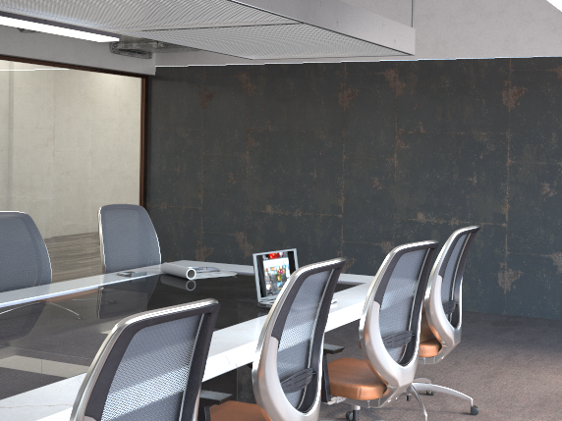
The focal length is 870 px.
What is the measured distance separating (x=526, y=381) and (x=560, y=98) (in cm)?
322

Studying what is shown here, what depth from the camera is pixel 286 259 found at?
4930mm

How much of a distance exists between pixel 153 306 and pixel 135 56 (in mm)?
5880

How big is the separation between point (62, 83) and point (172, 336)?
722 cm

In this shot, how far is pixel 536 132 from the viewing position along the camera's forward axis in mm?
8236

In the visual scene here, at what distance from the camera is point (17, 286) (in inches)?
220

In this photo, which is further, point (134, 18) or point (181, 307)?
point (134, 18)

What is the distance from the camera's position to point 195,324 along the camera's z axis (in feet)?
8.71

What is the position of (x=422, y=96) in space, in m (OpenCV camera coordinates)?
(1.45, -1.17, 8.80)

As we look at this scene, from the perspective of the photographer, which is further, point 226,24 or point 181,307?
point 226,24

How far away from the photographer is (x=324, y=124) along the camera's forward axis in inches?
369

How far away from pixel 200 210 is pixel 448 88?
3.28 meters

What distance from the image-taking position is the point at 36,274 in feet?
18.8

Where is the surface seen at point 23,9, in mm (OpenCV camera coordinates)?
(-1371, -1078, 4761)

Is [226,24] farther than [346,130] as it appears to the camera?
No

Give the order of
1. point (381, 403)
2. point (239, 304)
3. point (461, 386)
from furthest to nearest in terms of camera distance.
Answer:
point (461, 386), point (239, 304), point (381, 403)

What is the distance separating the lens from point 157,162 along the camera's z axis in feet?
34.4

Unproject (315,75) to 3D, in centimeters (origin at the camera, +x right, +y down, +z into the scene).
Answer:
(38, -147, 939)

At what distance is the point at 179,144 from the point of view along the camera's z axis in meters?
10.3

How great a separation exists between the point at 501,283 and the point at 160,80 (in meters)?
4.65

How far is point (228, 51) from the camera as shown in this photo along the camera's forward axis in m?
6.51

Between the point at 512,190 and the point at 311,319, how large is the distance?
204 inches

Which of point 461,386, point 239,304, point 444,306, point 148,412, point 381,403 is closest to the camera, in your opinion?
point 148,412
